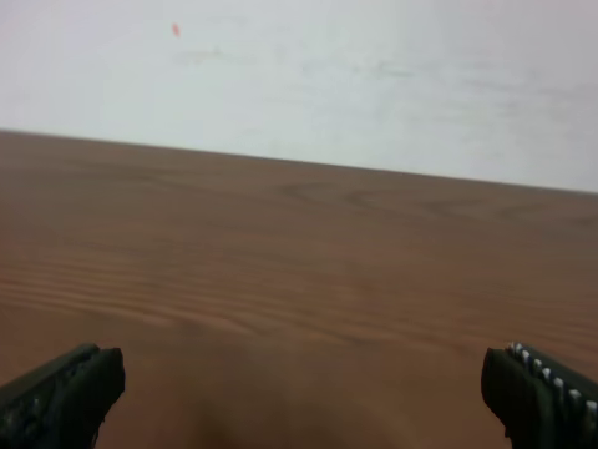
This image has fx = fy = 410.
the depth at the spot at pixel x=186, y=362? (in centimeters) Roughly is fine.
29
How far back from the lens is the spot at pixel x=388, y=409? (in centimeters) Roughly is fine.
28
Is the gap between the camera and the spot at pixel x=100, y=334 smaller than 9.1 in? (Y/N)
N
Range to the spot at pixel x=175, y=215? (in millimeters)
465
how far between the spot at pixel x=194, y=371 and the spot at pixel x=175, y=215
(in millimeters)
220
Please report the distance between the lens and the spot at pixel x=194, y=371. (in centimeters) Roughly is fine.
29
